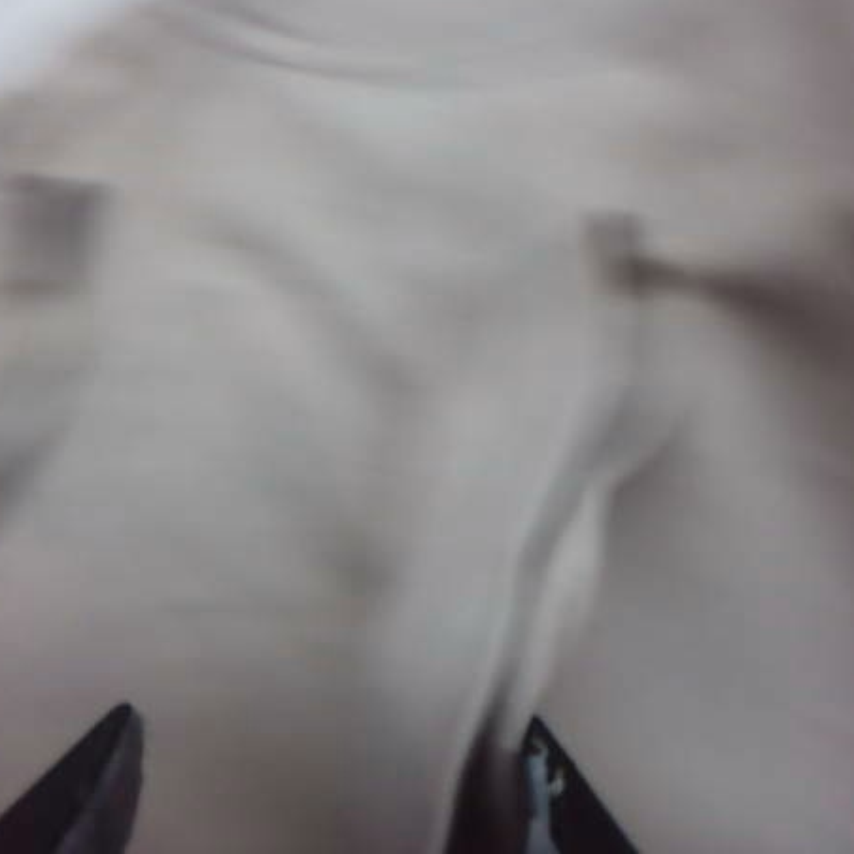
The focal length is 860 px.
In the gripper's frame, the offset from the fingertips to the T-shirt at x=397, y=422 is 0.004 metres right, 0.028 metres down and 0.106 metres forward.
